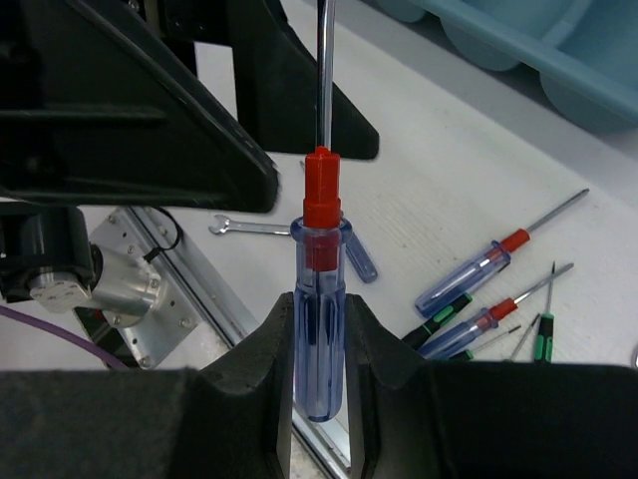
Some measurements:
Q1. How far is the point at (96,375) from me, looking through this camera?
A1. 3.4 cm.

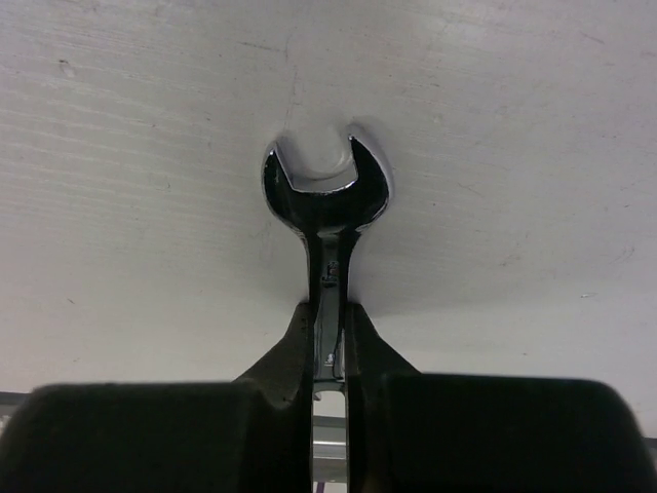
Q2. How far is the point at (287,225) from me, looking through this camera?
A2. 10.5 cm.

